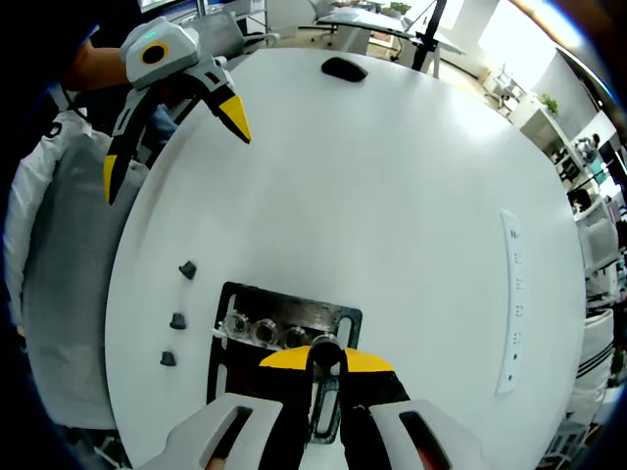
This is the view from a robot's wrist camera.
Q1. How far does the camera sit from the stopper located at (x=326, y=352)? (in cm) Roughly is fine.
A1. about 11 cm

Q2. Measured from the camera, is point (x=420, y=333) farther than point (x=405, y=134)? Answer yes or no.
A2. no

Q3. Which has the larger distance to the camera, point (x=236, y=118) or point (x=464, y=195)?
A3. point (x=464, y=195)

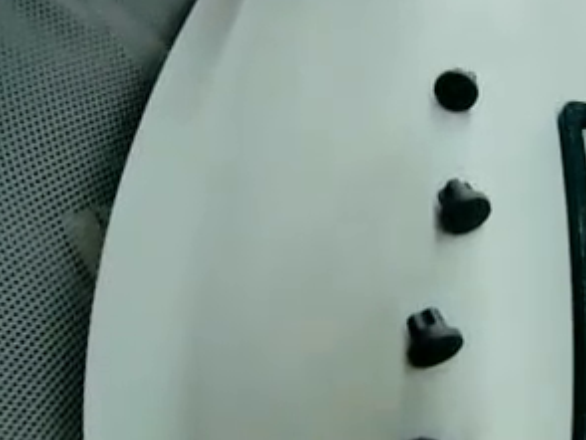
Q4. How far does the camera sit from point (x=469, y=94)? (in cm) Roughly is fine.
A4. about 16 cm

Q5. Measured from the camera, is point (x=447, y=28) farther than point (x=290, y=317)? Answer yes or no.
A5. yes

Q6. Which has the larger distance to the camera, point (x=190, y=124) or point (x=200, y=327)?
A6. point (x=190, y=124)

